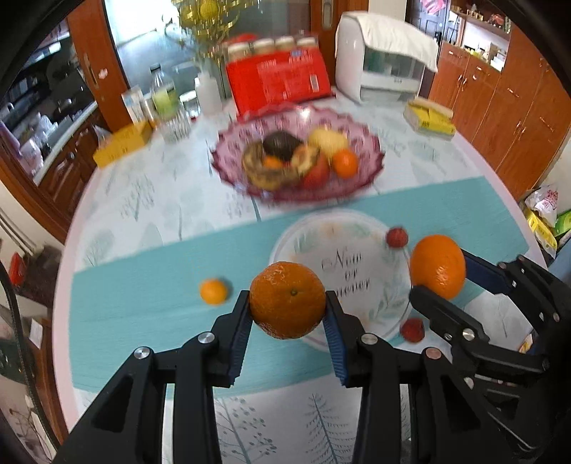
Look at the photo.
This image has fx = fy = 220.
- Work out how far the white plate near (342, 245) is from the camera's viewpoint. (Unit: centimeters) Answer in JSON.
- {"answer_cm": 29.9}
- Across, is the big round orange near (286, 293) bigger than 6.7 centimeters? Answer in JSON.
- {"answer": false}
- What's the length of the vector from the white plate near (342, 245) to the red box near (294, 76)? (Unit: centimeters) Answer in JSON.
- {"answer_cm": 45.4}
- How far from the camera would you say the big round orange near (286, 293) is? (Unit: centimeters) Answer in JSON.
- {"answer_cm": 9.5}
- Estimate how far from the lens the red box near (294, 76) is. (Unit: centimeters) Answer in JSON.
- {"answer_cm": 44.4}
